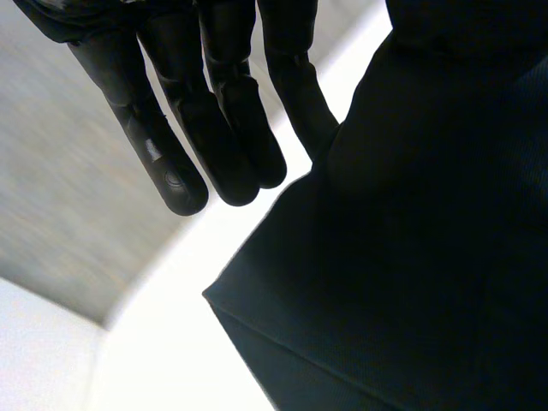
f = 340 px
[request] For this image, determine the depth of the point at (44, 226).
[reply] about 22.8 in
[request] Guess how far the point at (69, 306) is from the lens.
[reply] about 24.5 in
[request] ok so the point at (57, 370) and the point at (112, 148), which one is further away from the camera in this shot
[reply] the point at (112, 148)
